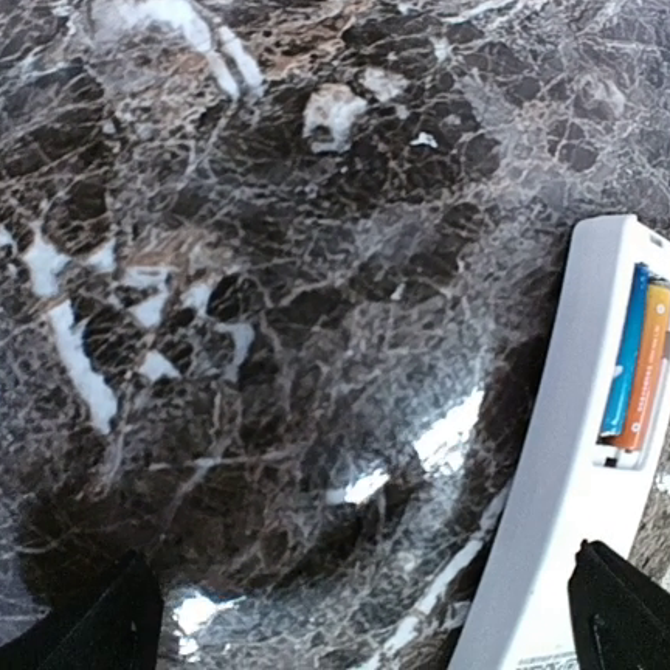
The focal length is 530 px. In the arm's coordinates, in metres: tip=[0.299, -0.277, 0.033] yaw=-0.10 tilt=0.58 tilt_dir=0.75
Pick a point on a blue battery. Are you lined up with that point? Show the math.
Blue battery: at (618, 405)
Spot straight below the gripper: (331, 542)
Offset right in the image ≈ 0.067 m
Offset up in the image ≈ 0.028 m
Image right, in the arm's axes = (cos(yaw), sin(yaw)) = (cos(-0.10), sin(-0.10)) = (0.995, -0.100)
Image up, in the arm's axes = (-sin(yaw), cos(yaw)) = (0.100, 0.995)
Move = offset right × image right + offset up × image up = 0.067 × (0.995, -0.100) + 0.028 × (0.100, 0.995) = (0.069, 0.021) m
Target = tip + move = (0.299, -0.277) + (0.069, 0.021) = (0.368, -0.256) m
Length of the move = √(0.069² + 0.021²) = 0.072 m
Lined up (within 0.02 m)? 0.072 ≥ 0.02, so no
